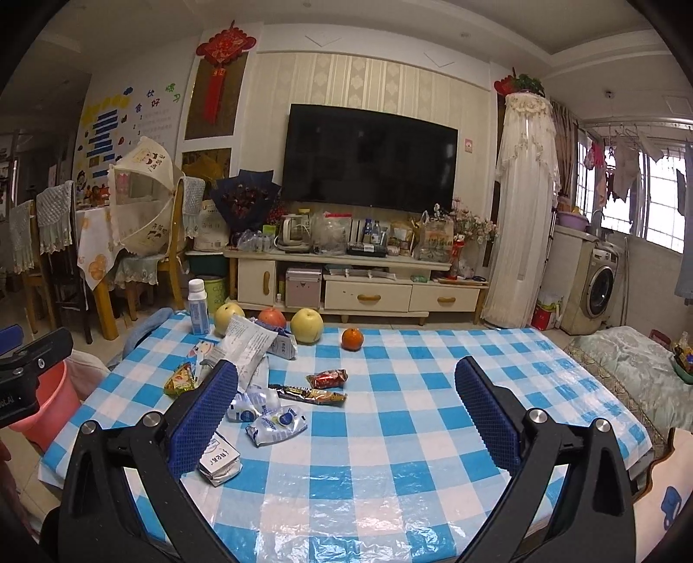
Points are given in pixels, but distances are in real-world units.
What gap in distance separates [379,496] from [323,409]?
18.8 cm

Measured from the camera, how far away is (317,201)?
1.751 metres

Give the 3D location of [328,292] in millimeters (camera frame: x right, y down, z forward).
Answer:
(-125, 39, 1638)

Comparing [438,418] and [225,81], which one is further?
[225,81]

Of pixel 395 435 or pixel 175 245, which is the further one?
pixel 175 245

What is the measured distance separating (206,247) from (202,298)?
122.6 centimetres

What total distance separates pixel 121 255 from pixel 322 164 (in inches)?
57.64

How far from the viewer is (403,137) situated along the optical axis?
1644 millimetres

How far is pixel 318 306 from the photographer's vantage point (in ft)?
5.387

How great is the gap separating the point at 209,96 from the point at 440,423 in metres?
2.279

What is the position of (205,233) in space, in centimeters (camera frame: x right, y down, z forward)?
(-97.0, -36.2, 159.7)

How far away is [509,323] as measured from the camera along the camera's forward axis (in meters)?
1.717

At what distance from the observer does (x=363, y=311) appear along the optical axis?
1699 millimetres

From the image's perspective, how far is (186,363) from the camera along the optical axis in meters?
0.414

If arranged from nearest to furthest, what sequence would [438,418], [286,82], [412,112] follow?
[438,418]
[286,82]
[412,112]

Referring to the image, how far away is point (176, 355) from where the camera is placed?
0.491 metres

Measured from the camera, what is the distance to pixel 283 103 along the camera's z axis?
153.5 centimetres

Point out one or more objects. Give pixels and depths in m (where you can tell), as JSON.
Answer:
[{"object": "dark bar wrapper", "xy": [312, 394], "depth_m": 0.442}, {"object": "washing machine", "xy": [596, 290]}, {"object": "red wrapper", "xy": [327, 378], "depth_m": 0.476}]
